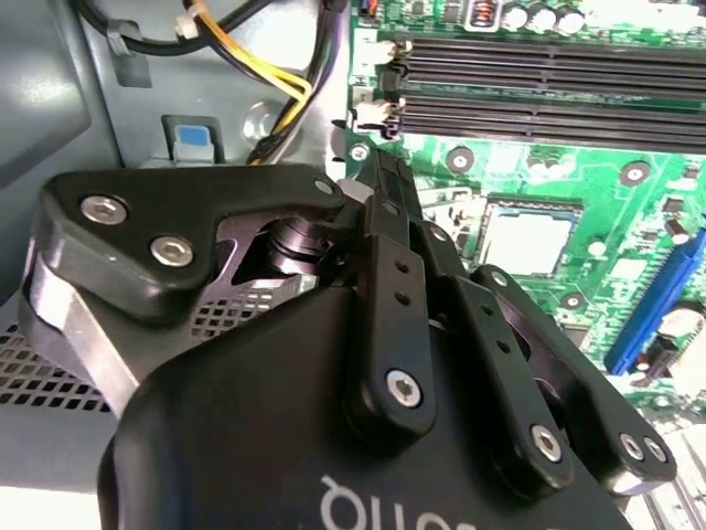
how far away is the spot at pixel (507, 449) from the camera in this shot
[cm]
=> 7.1cm
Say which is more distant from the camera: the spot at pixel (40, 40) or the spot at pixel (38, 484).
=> the spot at pixel (40, 40)
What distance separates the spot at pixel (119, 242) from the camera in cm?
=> 7.1cm
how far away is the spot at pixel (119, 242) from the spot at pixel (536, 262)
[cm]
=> 19.1cm
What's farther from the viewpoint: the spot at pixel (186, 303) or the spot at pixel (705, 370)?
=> the spot at pixel (705, 370)
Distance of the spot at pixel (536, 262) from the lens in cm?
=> 21.3cm
